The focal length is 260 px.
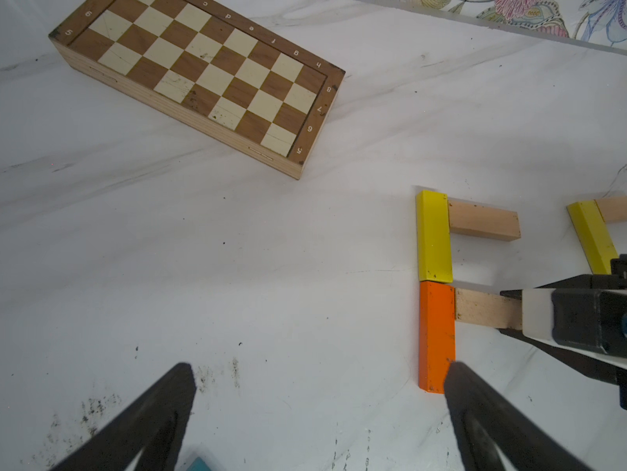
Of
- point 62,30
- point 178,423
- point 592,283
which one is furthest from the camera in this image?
point 62,30

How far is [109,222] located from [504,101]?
48.4 centimetres

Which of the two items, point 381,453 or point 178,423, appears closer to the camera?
point 178,423

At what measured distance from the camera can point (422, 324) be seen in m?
0.25

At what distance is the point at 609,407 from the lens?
0.874 ft

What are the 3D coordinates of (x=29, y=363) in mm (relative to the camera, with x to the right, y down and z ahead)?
(-201, 84, 194)

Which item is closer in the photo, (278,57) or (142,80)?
(142,80)

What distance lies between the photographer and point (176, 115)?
251 mm

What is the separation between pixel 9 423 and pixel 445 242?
0.36 metres

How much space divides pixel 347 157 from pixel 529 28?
456mm

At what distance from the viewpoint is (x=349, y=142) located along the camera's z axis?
0.955 ft

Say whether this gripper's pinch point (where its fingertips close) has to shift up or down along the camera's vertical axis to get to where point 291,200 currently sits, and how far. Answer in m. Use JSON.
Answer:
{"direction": "up", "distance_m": 0.081}

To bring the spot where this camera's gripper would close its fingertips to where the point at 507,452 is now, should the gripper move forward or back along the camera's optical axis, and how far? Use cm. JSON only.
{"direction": "back", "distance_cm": 3.1}

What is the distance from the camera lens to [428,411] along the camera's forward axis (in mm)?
234

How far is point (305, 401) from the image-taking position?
0.22 metres

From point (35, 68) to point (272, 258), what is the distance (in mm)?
275

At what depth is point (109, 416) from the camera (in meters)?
0.19

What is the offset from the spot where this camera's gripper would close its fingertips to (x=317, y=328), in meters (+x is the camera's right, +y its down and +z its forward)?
(0.001, 0.028, 0.138)

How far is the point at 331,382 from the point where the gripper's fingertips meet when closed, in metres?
0.15

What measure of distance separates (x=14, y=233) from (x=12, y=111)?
4.17 inches

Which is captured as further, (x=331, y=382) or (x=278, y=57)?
(x=278, y=57)

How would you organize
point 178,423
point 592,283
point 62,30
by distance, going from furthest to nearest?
point 62,30 → point 592,283 → point 178,423

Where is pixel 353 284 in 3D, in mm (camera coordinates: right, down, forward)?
(38, 43, 251)

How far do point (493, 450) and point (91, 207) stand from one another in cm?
29.4

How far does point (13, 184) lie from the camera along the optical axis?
22.1cm

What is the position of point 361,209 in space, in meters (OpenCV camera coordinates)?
(0.050, -0.025, 0.272)

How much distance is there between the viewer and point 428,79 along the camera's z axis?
340 millimetres
